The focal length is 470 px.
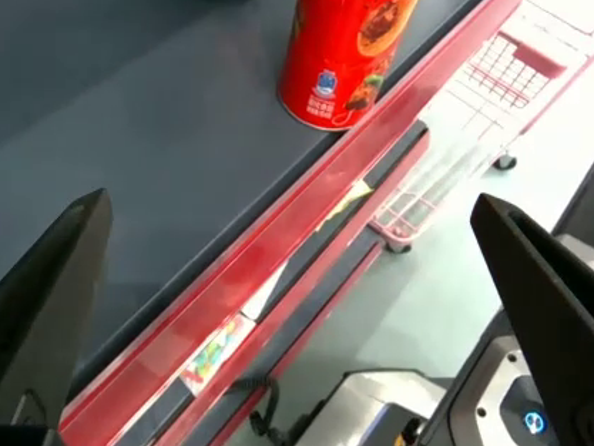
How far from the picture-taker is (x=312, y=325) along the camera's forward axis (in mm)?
1143

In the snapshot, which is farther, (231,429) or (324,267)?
(231,429)

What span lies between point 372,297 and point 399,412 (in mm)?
395

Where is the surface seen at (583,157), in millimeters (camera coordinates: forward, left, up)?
(1730, -1001, 228)

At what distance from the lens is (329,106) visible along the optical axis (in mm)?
298

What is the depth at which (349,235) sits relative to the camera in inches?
31.10

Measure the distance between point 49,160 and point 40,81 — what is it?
0.216 feet

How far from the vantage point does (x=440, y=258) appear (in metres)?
1.410

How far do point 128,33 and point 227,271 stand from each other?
0.644 feet

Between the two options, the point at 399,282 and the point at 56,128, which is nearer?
the point at 56,128

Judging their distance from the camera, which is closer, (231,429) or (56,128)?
(56,128)

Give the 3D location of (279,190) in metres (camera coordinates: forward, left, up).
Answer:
(0.285, 0.011, 0.019)

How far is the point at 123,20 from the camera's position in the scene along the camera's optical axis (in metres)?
0.335

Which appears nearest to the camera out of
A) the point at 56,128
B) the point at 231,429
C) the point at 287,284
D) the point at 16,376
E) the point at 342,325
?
the point at 16,376

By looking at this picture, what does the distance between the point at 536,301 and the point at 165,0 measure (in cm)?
34.8

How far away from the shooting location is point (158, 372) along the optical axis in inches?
9.43

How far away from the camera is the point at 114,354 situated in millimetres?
221

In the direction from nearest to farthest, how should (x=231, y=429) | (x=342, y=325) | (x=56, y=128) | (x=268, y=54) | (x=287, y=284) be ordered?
(x=56, y=128) → (x=268, y=54) → (x=287, y=284) → (x=231, y=429) → (x=342, y=325)

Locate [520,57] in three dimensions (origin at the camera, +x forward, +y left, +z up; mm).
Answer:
(754, -342, 254)

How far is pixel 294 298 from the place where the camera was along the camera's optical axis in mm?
713

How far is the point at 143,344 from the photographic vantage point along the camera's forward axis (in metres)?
0.224

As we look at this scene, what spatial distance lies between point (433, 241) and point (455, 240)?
0.233ft

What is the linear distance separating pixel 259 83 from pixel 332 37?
0.261 feet
